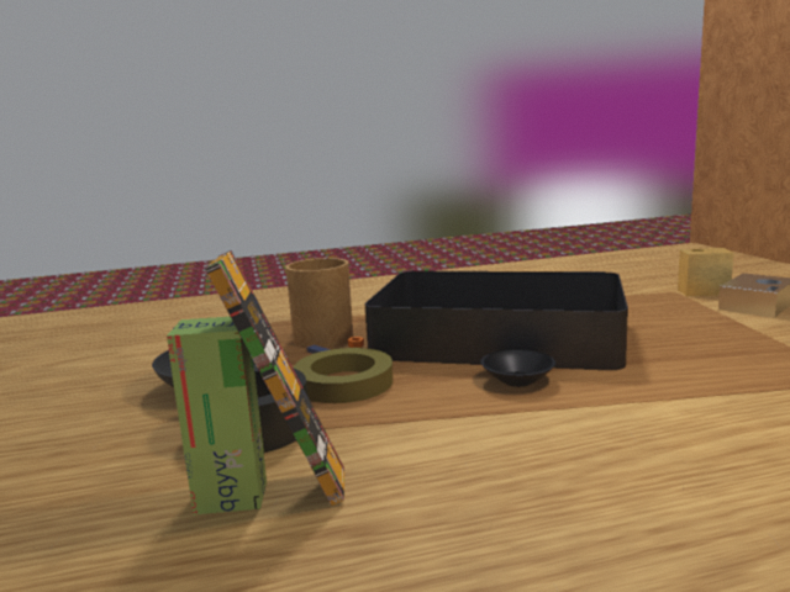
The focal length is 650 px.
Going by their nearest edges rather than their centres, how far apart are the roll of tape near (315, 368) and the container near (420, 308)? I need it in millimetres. Approximately 23 millimeters
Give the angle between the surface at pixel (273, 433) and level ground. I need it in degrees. Approximately 90°
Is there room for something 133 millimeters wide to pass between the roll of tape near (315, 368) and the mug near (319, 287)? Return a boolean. False
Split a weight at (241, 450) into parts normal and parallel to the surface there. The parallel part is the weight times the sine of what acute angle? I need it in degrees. Approximately 90°
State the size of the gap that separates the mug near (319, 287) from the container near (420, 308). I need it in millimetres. Approximately 43 millimeters
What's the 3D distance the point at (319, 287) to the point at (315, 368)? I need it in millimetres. Approximately 136 millimeters
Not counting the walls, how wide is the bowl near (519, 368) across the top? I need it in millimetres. Approximately 77 millimeters
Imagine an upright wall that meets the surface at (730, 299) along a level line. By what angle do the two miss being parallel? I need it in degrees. Approximately 0°
